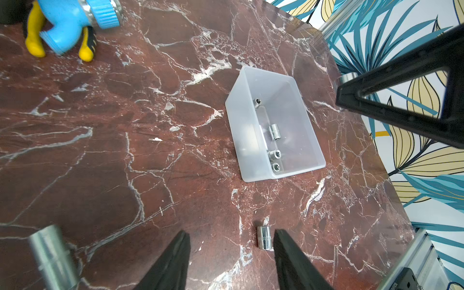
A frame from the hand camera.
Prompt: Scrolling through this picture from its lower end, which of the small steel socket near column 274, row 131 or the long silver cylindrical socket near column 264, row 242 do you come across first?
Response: the long silver cylindrical socket

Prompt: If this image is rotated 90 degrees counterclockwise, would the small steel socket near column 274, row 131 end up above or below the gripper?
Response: above

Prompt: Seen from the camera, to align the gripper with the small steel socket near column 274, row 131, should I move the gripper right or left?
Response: right

